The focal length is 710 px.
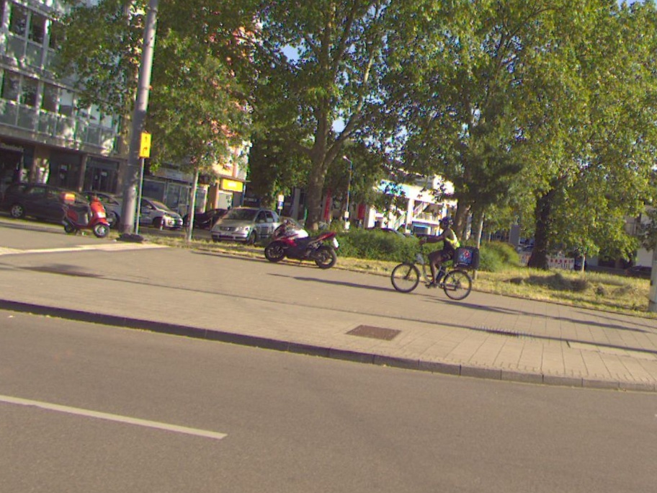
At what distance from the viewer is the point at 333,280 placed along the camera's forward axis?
691 inches

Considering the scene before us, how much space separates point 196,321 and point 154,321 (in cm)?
63

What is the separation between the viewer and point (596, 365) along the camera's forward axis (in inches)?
376

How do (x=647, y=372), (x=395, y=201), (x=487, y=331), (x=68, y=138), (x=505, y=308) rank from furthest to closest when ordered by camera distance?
(x=395, y=201), (x=68, y=138), (x=505, y=308), (x=487, y=331), (x=647, y=372)

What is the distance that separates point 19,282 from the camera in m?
11.5

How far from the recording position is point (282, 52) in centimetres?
3891

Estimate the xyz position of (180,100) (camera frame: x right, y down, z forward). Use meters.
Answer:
(-4.50, -4.41, 23.56)

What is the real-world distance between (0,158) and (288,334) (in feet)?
103

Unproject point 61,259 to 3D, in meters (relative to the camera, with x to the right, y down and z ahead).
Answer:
(-5.39, 0.24, 16.11)

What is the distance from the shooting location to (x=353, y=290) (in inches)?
630

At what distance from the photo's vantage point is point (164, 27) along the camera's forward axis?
29.6 meters

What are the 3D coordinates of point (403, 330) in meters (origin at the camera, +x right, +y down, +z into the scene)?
(1.16, 1.24, 10.88)

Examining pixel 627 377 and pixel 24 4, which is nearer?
pixel 627 377

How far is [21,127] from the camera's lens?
34.0 m

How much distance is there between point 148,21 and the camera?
24342 mm

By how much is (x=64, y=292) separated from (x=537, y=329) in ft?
26.1

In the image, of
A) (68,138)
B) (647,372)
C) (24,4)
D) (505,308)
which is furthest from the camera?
(68,138)

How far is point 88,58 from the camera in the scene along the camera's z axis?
85.9 ft

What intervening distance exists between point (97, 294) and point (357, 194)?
226 ft

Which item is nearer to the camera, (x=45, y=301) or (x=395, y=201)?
(x=45, y=301)

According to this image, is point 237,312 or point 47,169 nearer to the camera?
point 237,312

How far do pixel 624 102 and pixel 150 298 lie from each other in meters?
30.8

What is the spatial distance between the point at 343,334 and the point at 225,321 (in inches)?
60.8
